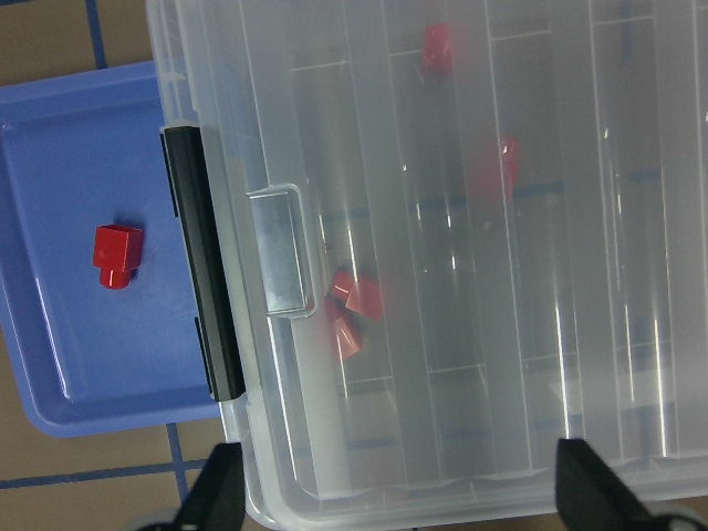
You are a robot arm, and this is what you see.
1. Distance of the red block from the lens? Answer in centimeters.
approximately 46.7 cm
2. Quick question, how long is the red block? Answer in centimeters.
approximately 6.0 cm
